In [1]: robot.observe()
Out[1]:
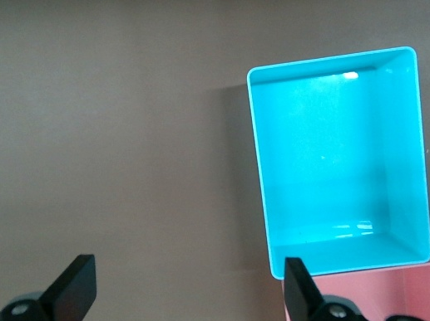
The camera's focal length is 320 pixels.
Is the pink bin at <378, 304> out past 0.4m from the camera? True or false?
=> True.
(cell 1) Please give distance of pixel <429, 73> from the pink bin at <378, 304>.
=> 0.423m.
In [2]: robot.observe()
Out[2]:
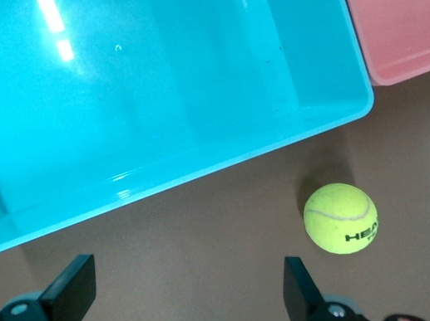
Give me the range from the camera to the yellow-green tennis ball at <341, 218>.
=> 0.286m.
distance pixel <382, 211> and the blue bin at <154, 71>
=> 0.280m.
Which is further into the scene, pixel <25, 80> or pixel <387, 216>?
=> Pixel <387, 216>.
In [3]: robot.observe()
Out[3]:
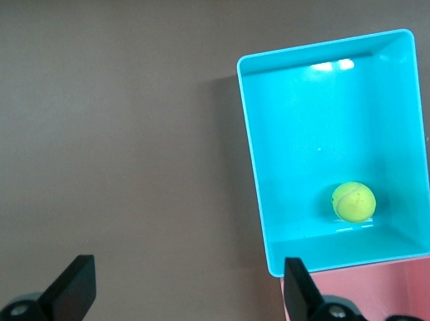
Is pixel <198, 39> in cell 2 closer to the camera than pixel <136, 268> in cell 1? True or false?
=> True.
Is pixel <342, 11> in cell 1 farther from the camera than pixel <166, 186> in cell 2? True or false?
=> True.
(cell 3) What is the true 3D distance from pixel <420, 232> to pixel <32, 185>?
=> 0.638m.
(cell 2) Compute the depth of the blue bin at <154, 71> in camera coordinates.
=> 0.299m.
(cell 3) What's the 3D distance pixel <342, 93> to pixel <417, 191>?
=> 0.188m.
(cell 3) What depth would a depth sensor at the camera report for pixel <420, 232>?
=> 0.483m.
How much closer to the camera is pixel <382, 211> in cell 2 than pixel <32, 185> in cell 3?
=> 0.215m.
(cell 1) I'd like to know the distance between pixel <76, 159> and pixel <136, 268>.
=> 0.229m.
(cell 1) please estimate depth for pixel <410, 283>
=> 0.576m.
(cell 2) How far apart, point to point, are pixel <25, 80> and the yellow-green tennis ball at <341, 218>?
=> 0.306m.
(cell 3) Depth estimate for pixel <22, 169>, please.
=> 0.561m.
